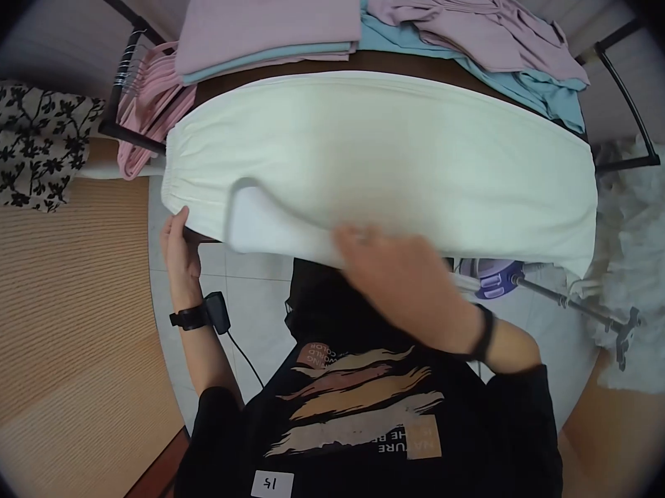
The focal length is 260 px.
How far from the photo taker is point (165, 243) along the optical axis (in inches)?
13.96

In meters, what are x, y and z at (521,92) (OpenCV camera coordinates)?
(0.330, -0.280, 0.289)

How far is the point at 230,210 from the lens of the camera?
32.4 cm

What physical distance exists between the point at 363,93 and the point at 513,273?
87.8 centimetres

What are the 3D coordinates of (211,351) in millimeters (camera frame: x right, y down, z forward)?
(-202, 170, 366)

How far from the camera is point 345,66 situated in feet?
1.059

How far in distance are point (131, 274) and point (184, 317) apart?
1.163 metres

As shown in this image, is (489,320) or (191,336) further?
(191,336)

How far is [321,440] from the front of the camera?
0.609 feet

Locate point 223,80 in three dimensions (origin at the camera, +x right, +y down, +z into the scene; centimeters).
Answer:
(-18.7, -29.7, 34.3)

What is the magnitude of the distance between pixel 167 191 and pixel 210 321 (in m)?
0.239

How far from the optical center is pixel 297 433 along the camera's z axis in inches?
7.74

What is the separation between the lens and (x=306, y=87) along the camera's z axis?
1.054 feet

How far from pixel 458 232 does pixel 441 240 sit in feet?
0.096

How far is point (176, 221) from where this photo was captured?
1.162ft

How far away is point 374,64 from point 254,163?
0.245 metres

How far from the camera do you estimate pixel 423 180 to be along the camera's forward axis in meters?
0.327

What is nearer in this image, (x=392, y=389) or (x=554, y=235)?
(x=392, y=389)

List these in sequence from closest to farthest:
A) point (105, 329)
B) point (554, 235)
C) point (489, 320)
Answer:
point (489, 320), point (554, 235), point (105, 329)

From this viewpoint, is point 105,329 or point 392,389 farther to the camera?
point 105,329

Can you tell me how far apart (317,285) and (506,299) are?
3.869 feet

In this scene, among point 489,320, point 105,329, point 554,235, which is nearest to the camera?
point 489,320

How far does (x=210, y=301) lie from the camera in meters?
0.379
